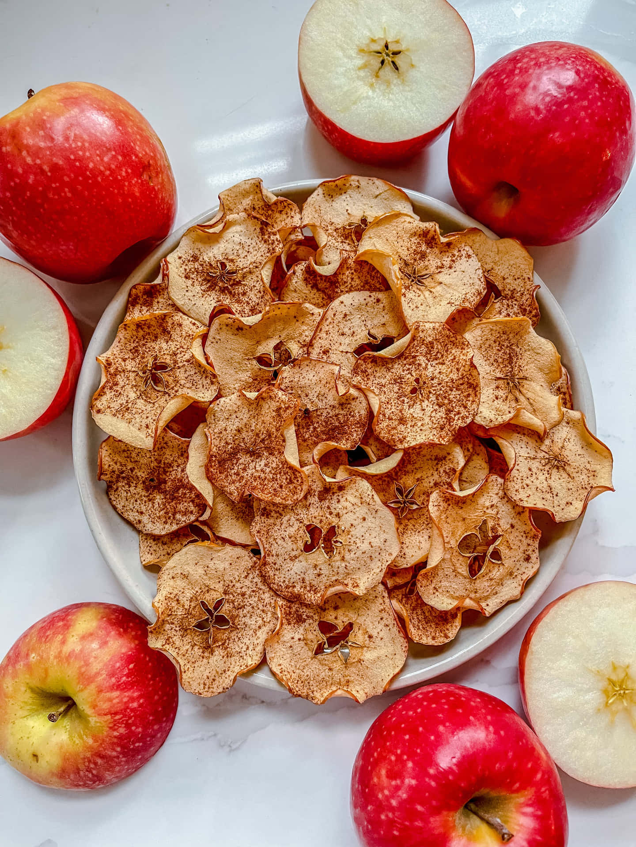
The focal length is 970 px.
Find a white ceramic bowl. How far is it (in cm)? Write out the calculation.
Location: (128, 540)
Endpoints: (73, 421), (577, 522)
Size in pixels = sqrt((577 - 73)^2 + (522 - 421)^2) = 514 px
Real size ≈ 21.2 cm
Distance from the camera = focal length * real size / size in pixels = 970 * 21.2 / 514 = 40.0 cm
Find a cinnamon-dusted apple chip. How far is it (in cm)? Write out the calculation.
Location: (211, 616)
Endpoints: (210, 695), (214, 545)
Size in pixels = sqrt((214 - 210)^2 + (695 - 545)^2) = 150 px
Real size ≈ 6.2 cm
Distance from the camera = focal length * real size / size in pixels = 970 * 6.2 / 150 = 40.1 cm
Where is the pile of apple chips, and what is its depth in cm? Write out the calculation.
Location: (333, 434)
Endpoints: (223, 688), (405, 197)
Size in pixels = sqrt((405 - 223)^2 + (688 - 197)^2) = 524 px
Real size ≈ 21.4 cm
Distance from the camera = focal length * real size / size in pixels = 970 * 21.4 / 524 = 39.6 cm
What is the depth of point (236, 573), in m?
0.401
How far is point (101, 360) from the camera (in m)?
0.388
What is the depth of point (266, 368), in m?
0.401
